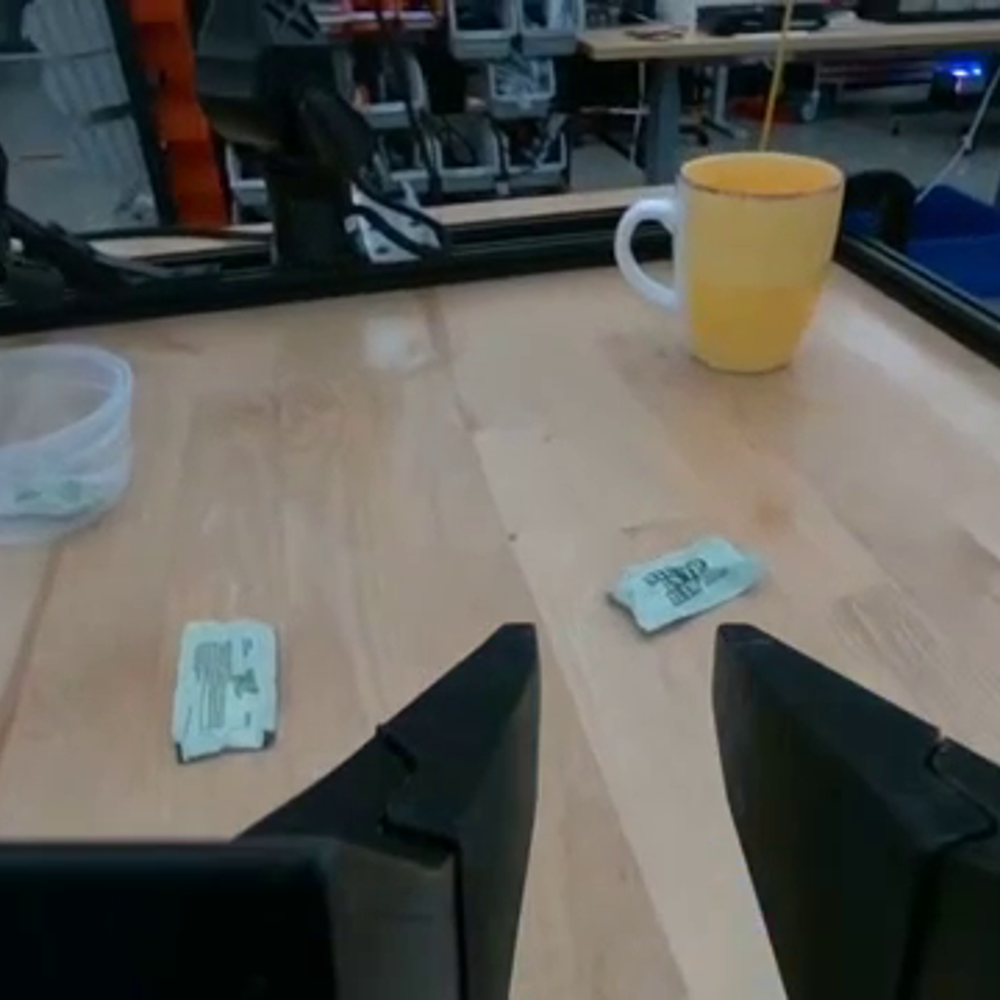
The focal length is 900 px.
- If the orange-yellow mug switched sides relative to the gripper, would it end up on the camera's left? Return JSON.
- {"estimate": "yes"}
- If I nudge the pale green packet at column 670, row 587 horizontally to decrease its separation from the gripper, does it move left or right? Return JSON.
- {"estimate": "left"}
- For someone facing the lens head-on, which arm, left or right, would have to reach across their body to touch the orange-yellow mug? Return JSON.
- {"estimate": "right"}
